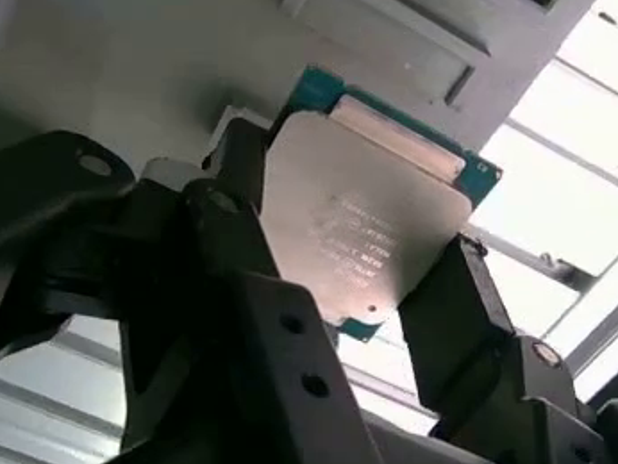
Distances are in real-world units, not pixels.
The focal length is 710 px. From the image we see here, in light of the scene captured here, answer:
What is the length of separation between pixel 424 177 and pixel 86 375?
0.644 ft

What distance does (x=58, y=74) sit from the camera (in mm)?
211

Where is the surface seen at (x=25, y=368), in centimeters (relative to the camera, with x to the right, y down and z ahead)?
(-11.5, 5.5, 28.3)

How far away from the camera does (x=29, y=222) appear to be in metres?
0.087

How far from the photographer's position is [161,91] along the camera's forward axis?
213mm

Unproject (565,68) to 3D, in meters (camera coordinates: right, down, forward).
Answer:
(0.076, -0.049, 0.211)

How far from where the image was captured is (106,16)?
0.661 ft

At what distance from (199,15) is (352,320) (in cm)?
10.0

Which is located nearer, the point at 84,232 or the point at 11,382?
the point at 84,232

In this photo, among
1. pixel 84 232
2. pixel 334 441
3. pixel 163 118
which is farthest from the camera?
pixel 163 118

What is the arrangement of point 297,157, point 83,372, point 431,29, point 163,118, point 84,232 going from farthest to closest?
point 83,372 > point 163,118 > point 431,29 > point 297,157 > point 84,232

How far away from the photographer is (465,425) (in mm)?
115

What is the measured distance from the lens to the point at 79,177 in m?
0.099

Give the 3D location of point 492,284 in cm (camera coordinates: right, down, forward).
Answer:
(3.6, 1.0, 13.9)

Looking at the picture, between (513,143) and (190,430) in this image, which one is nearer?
(190,430)

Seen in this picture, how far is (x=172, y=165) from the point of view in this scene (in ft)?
0.406

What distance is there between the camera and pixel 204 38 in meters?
0.204

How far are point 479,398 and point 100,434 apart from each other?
0.746 ft

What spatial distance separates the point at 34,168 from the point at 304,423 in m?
0.053

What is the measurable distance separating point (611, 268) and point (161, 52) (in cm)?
16.8

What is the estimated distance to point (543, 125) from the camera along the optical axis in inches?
8.71

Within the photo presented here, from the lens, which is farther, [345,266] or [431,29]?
[431,29]

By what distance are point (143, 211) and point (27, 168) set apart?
1.9cm
